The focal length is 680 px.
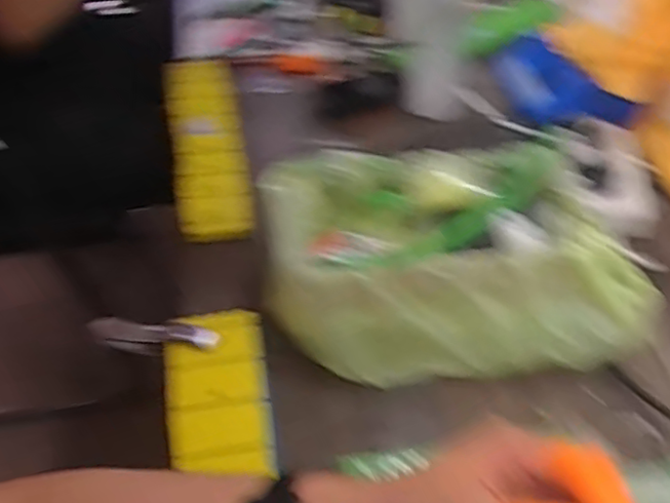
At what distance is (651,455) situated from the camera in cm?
51.9

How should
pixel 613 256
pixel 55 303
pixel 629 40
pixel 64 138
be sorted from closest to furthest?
pixel 613 256 → pixel 629 40 → pixel 64 138 → pixel 55 303

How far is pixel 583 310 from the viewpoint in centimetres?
53.7

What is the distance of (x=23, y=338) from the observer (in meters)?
1.428

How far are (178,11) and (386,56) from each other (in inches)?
15.18

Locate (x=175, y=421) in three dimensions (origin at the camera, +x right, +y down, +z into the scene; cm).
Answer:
(-11.9, 12.7, 51.3)

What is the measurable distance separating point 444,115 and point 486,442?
57.3 centimetres

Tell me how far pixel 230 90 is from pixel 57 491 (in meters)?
0.606

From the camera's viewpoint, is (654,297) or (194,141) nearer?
(654,297)

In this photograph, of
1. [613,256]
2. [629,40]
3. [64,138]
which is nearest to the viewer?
[613,256]

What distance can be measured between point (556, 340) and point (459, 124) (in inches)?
15.81

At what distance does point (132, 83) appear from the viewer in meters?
1.047

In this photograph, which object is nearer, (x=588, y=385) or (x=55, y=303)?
(x=588, y=385)

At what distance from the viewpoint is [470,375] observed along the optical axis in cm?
55.8

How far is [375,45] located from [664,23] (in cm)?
37.9

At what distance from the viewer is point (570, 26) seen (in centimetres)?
82.0

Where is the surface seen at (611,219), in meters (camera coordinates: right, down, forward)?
(0.288, -0.034, 0.690)

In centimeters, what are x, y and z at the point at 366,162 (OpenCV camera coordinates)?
(2.8, -7.9, 60.0)

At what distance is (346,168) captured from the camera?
0.606 meters

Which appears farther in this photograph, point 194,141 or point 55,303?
point 55,303

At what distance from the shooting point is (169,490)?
1.365ft

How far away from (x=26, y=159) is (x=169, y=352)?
58.7 cm

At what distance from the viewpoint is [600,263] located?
20.82 inches
